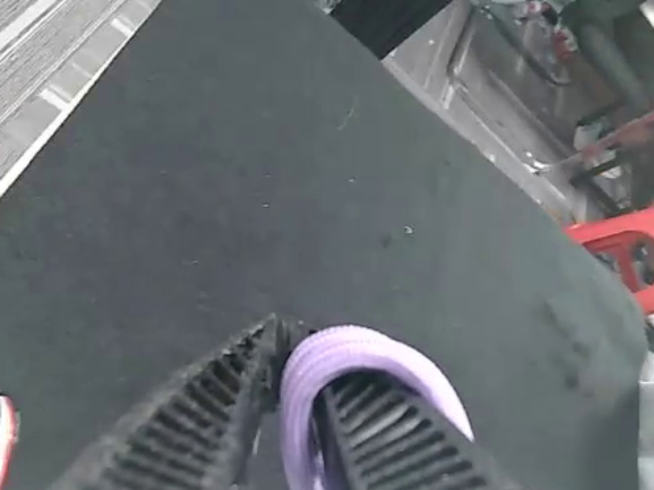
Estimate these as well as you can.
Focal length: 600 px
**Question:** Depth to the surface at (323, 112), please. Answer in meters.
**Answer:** 0.495 meters.

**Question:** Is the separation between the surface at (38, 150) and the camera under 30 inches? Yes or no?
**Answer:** Yes.

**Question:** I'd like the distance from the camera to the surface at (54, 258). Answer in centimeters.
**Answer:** 33.4 centimeters.

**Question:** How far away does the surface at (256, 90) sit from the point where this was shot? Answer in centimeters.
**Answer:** 46.1 centimeters.

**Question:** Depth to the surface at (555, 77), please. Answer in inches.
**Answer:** 98.4 inches.

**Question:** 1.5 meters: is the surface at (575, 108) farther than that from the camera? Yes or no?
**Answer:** Yes.

